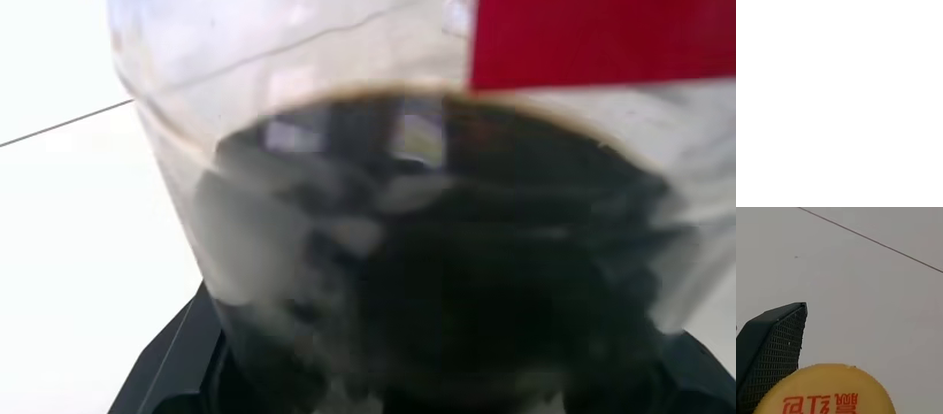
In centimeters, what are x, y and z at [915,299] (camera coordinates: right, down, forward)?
(7.4, -1.1, 28.9)

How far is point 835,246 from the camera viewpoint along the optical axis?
36.7 cm

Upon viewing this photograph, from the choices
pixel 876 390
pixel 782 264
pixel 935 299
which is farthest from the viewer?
pixel 782 264

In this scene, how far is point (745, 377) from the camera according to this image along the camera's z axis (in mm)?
68

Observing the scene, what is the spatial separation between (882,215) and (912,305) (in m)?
0.176

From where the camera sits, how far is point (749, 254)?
0.381m

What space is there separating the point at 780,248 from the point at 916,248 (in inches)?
6.64

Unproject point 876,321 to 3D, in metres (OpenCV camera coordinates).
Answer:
(0.035, 0.009, 0.278)

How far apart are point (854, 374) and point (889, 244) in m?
0.311

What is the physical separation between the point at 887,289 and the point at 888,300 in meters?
0.015

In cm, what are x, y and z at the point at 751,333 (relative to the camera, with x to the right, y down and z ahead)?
(-2.1, 0.5, 7.6)

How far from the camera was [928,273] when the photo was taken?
1.020 feet

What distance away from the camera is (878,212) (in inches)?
16.19

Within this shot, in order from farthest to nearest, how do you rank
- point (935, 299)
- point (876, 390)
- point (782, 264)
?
point (782, 264) > point (935, 299) > point (876, 390)

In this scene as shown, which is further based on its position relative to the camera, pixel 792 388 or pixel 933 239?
pixel 933 239

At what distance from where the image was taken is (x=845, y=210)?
428 mm

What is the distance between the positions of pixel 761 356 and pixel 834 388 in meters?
0.019

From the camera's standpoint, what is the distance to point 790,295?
32.0 centimetres

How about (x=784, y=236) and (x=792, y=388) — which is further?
(x=784, y=236)

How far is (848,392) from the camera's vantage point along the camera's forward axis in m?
0.063

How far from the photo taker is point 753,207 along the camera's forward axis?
471 mm

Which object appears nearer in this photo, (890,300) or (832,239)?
(890,300)

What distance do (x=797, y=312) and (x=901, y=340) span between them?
0.177 m
